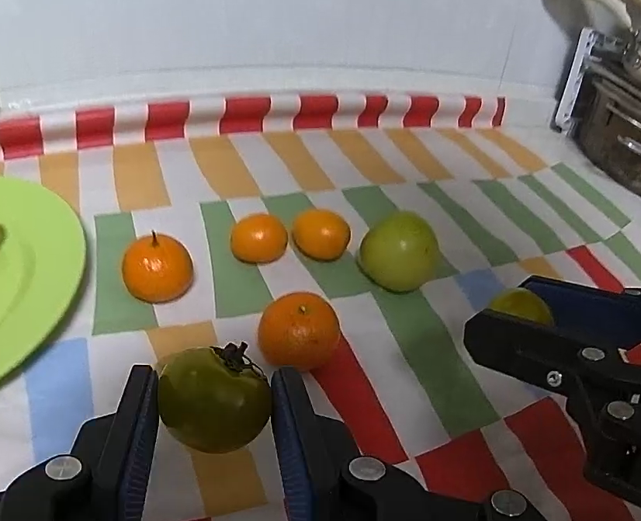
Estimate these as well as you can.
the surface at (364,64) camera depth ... 48.1 centimetres
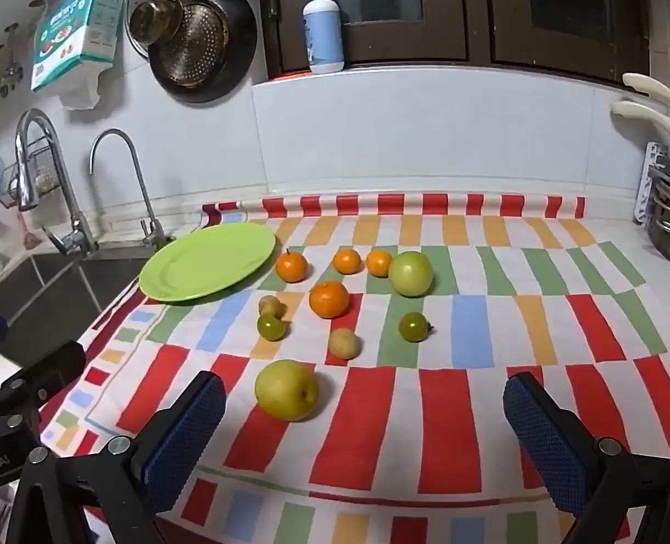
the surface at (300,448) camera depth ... 23.1 centimetres
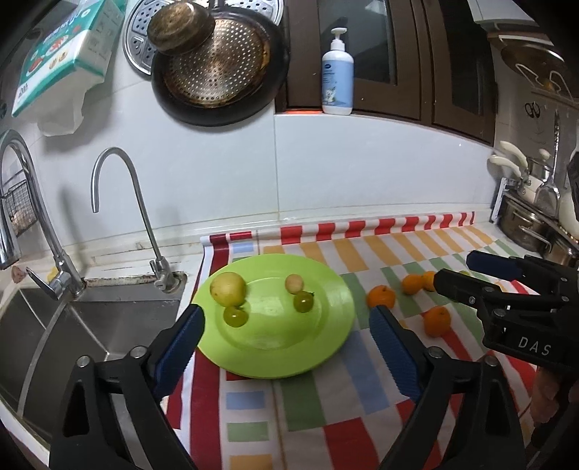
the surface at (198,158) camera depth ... 34.9 centimetres
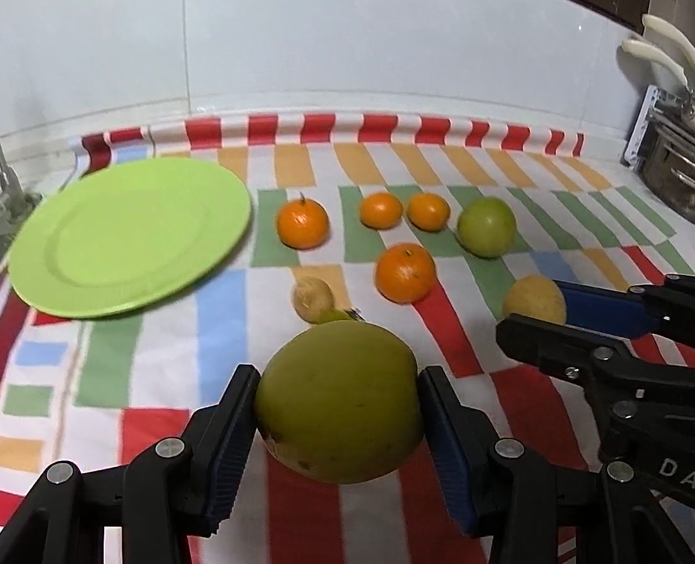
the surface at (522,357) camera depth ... 14.2 centimetres
